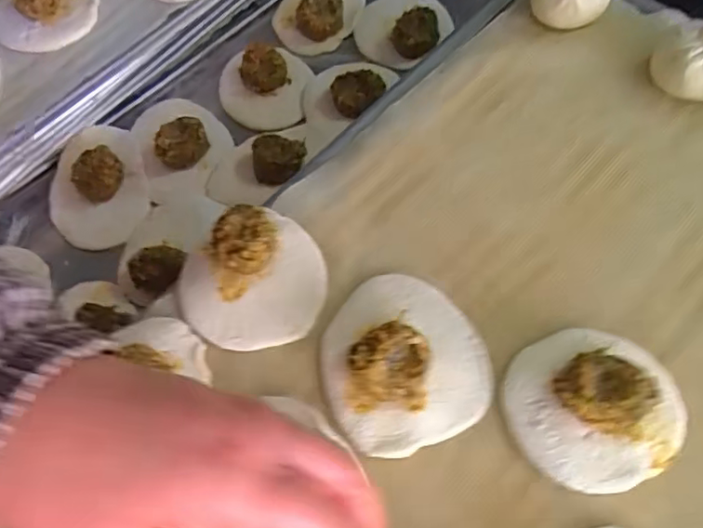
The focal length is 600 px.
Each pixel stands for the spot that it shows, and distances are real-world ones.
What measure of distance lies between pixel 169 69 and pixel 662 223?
42.6 centimetres

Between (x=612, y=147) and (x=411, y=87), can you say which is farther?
(x=411, y=87)

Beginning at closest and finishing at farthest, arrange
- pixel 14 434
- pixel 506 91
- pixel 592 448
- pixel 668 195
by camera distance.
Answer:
1. pixel 14 434
2. pixel 592 448
3. pixel 668 195
4. pixel 506 91

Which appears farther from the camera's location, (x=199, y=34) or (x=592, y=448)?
(x=199, y=34)

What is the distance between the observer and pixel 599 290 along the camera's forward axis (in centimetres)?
36.1

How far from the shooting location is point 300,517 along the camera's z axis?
0.189 metres

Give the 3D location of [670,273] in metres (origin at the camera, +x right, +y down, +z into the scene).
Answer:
(0.193, 0.006, 0.364)

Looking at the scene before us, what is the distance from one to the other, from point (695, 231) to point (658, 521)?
0.177 meters

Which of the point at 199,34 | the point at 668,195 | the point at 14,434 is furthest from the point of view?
the point at 199,34

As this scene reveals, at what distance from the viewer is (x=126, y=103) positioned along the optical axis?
21.04 inches

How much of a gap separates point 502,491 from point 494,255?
139 millimetres

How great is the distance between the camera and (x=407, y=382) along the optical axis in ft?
1.047

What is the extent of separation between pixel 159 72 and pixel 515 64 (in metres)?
0.309

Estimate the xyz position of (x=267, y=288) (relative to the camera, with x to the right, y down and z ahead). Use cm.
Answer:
(-5.2, 1.5, 36.9)

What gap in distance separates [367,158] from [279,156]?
0.088m

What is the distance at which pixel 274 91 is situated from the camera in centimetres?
53.3

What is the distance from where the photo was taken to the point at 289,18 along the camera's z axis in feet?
1.884

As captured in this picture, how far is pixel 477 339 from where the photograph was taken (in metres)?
0.349

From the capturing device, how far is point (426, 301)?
361 millimetres

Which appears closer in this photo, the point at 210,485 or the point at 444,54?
the point at 210,485

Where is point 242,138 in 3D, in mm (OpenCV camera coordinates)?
(-95, -109, 523)

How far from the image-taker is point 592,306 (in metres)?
0.356

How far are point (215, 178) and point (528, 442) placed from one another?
1.043 ft
